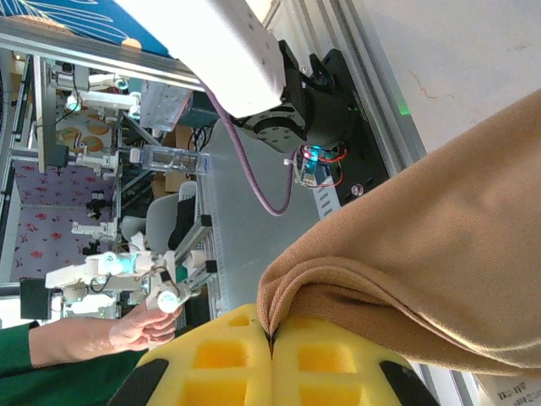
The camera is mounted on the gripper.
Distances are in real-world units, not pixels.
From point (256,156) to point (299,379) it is 559 mm.
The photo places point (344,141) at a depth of 383 mm.
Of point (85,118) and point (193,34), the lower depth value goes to point (193,34).
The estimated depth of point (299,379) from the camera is 58 mm.
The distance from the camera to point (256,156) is 605 mm.
